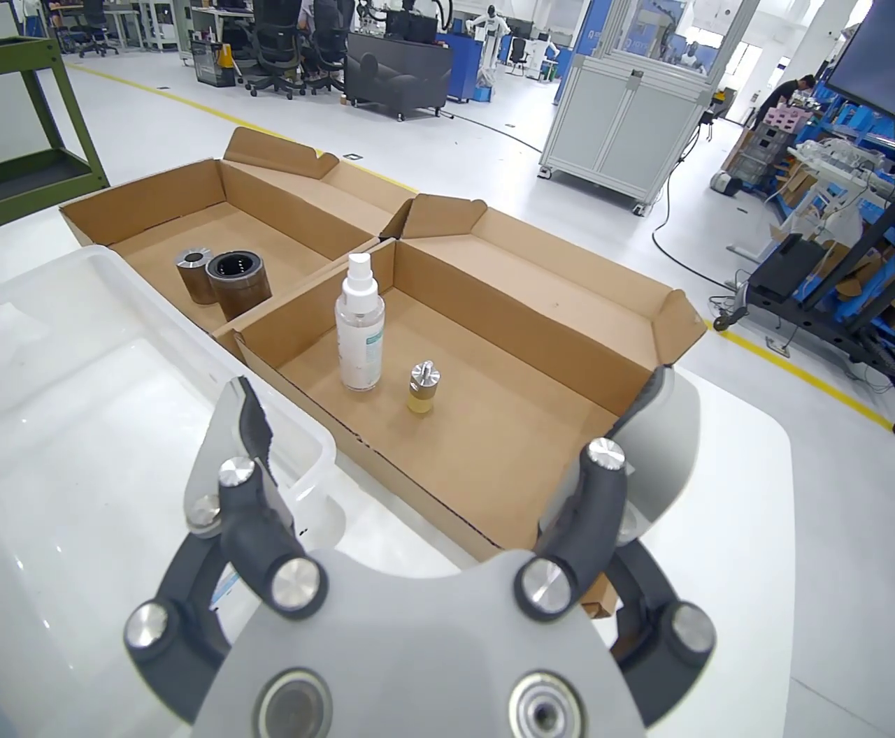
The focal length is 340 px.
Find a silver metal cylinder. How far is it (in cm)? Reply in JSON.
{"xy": [191, 262], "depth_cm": 34.2}
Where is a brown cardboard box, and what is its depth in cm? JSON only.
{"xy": [542, 337], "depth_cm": 34.9}
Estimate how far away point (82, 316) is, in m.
0.286
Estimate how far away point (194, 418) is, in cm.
28.9
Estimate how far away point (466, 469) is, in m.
0.287
